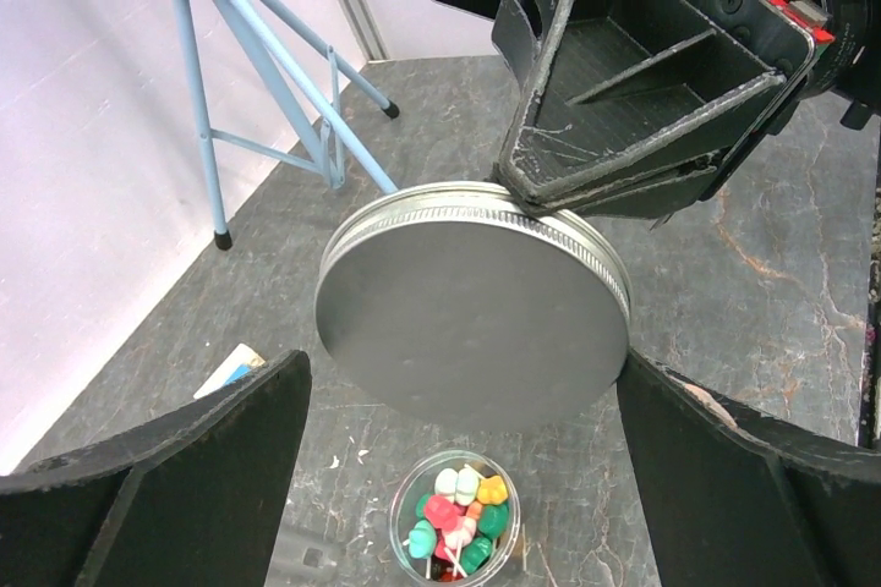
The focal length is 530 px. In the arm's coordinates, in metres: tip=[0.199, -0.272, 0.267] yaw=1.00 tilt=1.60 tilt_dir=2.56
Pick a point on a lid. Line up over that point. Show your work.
Lid: at (472, 292)
Spot straight below the gripper: (461, 361)
Offset right in the image ≈ 0.013 m
Offset up in the image ≈ -0.002 m
Image right, in the arm's axes = (cos(yaw), sin(yaw)) = (cos(1.00), sin(1.00)) = (0.540, 0.841)
Image up, in the arm's axes = (-sin(yaw), cos(yaw)) = (-0.841, 0.540)
Move = offset right × image right + offset up × image up = 0.013 × (0.540, 0.841) + (-0.002) × (-0.841, 0.540) = (0.009, 0.010) m
New position = tip + move = (0.199, -0.272) + (0.009, 0.010) = (0.208, -0.262) m
Distance to move = √(0.009² + 0.010²) = 0.013 m
Lined up to begin with (within 0.02 m)? 0.013 < 0.02, so yes
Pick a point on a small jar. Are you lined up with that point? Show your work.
Small jar: at (436, 461)
Spot straight below the gripper: (461, 361)
Offset right in the image ≈ -0.093 m
Offset up in the image ≈ 0.072 m (as if seen from straight overhead; perspective puts the point's pixel below the landing spot)
Image right, in the arm's axes = (cos(yaw), sin(yaw)) = (cos(1.00), sin(1.00)) = (0.540, 0.841)
Image up, in the arm's axes = (-sin(yaw), cos(yaw)) = (-0.841, 0.540)
Move = offset right × image right + offset up × image up = -0.093 × (0.540, 0.841) + 0.072 × (-0.841, 0.540) = (-0.111, -0.039) m
New position = tip + move = (0.199, -0.272) + (-0.111, -0.039) = (0.088, -0.311) m
Distance to move = √((-0.111)² + (-0.039)²) = 0.118 m
Lined up (within 0.02 m)? 0.118 ≥ 0.02, so no
